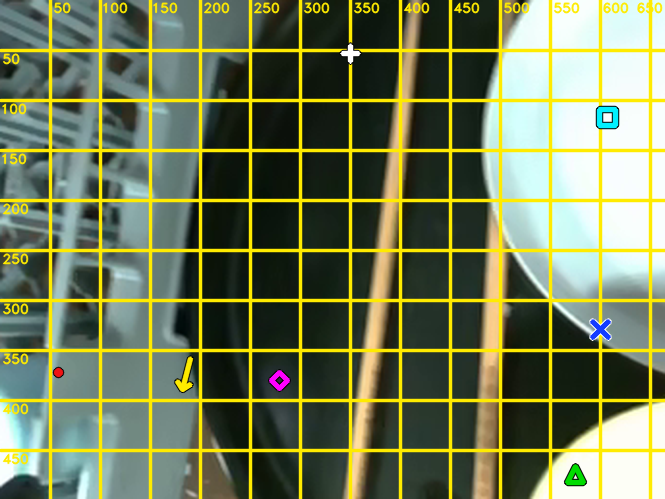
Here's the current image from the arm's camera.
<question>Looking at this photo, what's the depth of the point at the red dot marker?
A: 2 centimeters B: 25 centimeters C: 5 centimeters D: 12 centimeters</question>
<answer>B</answer>
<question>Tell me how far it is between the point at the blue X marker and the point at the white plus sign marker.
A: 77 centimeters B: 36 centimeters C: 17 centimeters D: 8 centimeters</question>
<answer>C</answer>
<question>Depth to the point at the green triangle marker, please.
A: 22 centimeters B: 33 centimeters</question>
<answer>A</answer>
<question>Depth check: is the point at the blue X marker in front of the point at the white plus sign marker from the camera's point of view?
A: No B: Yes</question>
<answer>B</answer>
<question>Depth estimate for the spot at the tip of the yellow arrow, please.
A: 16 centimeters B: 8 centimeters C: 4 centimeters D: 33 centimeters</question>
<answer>D</answer>
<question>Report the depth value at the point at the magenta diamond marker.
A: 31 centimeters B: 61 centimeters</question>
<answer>A</answer>
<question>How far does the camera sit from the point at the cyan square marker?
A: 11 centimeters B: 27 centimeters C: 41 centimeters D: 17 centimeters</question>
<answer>B</answer>
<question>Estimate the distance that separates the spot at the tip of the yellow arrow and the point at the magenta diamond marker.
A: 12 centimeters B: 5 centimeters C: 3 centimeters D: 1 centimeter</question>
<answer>B</answer>
